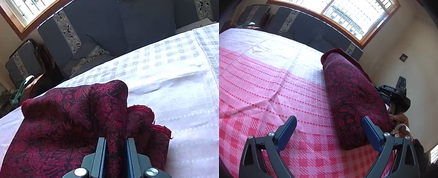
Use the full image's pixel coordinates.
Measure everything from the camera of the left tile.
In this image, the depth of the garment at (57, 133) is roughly 0.151 meters.
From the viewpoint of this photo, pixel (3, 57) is 1.668 meters away.
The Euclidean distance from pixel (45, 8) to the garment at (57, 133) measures 1.641 meters.
